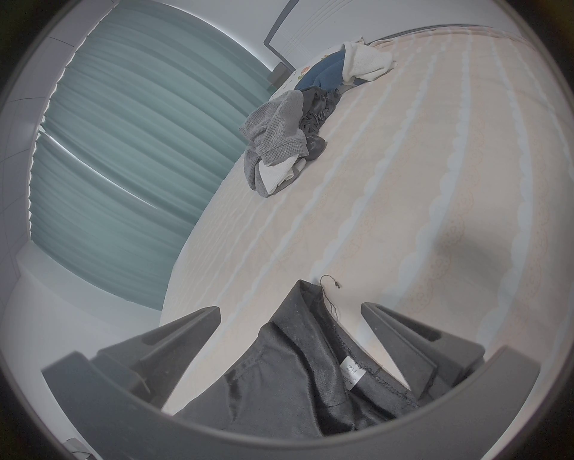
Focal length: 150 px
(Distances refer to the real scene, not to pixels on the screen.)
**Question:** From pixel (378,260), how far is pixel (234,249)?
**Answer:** 30.0 centimetres.

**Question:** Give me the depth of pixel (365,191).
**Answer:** 16.2 centimetres.

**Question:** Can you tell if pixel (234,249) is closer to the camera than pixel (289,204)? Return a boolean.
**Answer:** False

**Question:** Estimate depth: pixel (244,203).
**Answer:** 44.0 centimetres.

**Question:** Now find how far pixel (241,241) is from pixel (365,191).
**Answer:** 26.5 centimetres.

